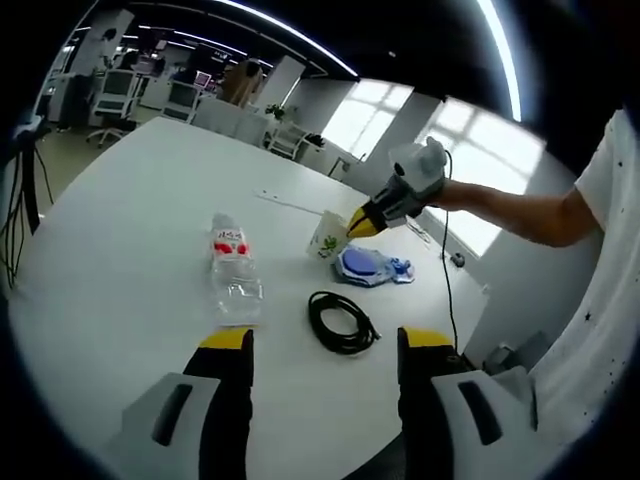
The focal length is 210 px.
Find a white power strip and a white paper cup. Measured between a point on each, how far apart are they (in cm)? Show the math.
White power strip: pixel (285, 203), depth ≈ 58.6 cm
White paper cup: pixel (325, 237), depth ≈ 35.5 cm
Gap across the image ≈ 14.9 cm
Depth gap = 58.6 - 35.5 = 23.1 cm
Total distance = √(gap across the image² + depth gap²) = √(14.9² + 23.1²) = 27.5 cm
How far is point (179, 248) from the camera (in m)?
0.245
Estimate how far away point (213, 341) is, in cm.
8.4
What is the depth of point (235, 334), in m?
0.093
